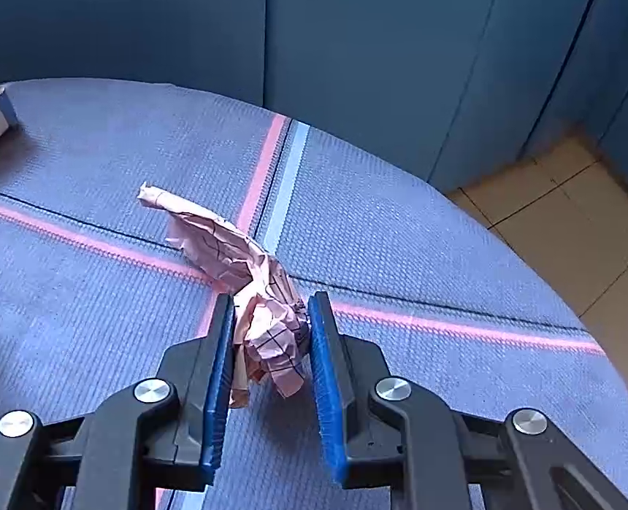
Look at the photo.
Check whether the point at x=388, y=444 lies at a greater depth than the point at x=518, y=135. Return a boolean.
False
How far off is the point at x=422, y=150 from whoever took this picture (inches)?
30 inches
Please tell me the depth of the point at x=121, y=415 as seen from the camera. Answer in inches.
3 inches
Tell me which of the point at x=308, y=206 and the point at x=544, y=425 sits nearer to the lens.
The point at x=544, y=425
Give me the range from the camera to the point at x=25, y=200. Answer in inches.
6 inches
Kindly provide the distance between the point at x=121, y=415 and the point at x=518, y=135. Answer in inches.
42 inches
